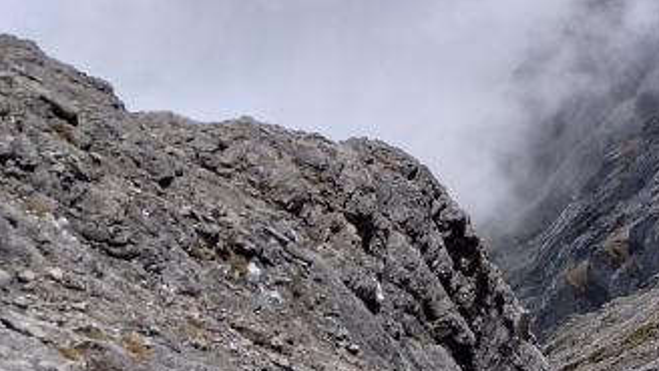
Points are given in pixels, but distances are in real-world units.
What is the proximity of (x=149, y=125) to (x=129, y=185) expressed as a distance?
601cm

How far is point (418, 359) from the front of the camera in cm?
3203

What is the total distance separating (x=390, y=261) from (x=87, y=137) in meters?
10.9

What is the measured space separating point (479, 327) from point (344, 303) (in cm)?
927

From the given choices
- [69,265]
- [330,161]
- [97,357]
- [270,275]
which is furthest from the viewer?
[330,161]

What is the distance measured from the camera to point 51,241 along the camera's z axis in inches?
930

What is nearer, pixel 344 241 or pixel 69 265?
pixel 69 265

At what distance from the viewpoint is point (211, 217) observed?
29.2 meters

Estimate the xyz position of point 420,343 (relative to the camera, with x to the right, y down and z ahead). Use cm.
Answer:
(285, 491, 3317)

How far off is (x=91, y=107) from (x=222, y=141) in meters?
5.27

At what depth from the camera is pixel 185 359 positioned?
21.5m

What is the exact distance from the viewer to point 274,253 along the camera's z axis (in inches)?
1172

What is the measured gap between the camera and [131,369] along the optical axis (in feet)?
64.7

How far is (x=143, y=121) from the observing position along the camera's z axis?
33756mm

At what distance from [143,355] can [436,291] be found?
16.7 metres

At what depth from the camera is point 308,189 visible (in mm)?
34261

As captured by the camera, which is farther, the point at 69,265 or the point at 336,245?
the point at 336,245

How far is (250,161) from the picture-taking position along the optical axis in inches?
1351

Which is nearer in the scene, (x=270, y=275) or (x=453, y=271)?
(x=270, y=275)

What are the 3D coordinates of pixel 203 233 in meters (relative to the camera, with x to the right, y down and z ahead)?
(-3.25, 1.25, 28.35)

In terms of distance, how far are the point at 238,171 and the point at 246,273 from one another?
6.14 meters

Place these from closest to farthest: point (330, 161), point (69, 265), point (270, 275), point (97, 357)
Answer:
point (97, 357) → point (69, 265) → point (270, 275) → point (330, 161)

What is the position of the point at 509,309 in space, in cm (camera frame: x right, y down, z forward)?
(683, 472, 4026)
